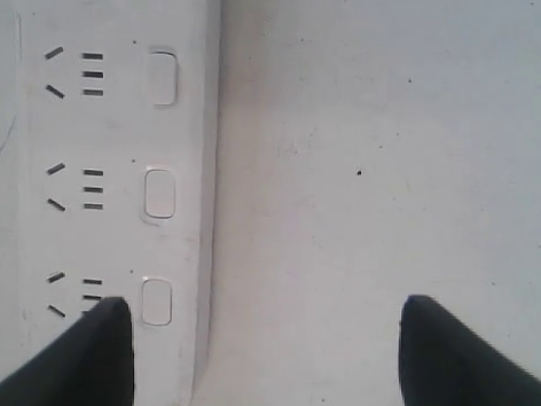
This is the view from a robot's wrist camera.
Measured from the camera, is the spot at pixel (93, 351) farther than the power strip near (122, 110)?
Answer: No.
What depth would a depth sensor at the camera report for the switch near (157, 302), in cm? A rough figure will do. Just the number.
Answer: 22
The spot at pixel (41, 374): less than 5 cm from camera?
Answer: No.
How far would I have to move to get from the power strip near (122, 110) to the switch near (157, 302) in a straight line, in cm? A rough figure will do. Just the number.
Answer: 7
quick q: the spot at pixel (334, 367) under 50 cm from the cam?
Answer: Yes.
